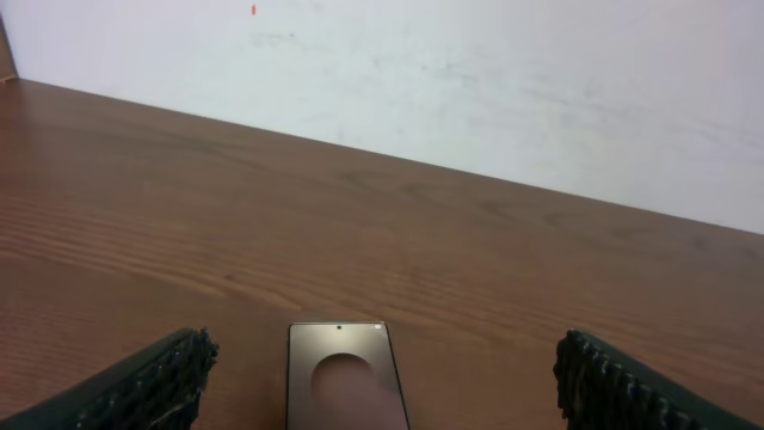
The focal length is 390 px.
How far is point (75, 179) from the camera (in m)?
0.40
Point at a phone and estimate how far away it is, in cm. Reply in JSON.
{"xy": [343, 384], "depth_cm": 26.5}
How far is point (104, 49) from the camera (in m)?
0.55
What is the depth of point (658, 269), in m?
0.49
